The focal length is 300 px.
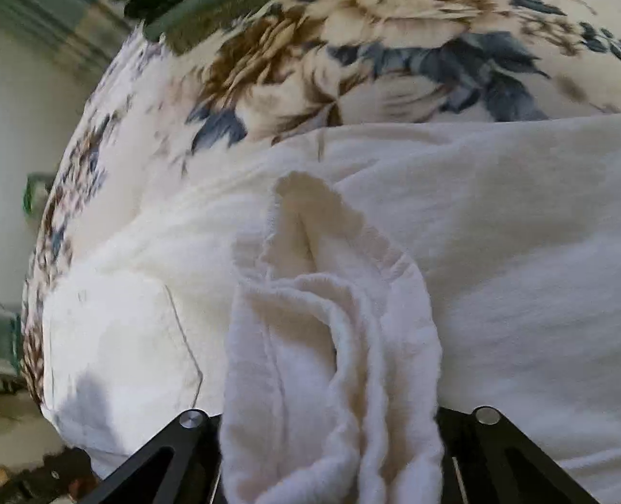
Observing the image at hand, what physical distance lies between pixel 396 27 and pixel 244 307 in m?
0.25

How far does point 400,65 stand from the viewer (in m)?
0.18

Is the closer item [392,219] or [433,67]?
[392,219]

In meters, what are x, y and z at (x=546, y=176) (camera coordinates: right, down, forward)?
(0.116, -0.039, 0.108)

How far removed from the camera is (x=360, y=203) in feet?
0.47

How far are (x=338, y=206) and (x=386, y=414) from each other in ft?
0.29

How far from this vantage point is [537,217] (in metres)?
0.11

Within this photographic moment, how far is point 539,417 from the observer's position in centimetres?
7.7

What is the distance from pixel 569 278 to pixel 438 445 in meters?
0.10

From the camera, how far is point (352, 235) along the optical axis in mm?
127

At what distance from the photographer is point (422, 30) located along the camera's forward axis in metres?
0.18

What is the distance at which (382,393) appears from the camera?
0.260ft

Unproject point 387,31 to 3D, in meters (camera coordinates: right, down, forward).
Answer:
(0.062, -0.189, 0.192)

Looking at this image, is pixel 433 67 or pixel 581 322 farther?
pixel 433 67

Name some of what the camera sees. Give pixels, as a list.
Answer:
- white pants (332, 364)

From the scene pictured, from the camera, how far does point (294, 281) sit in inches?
4.47

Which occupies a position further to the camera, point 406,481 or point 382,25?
point 382,25

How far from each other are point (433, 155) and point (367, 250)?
0.06 m
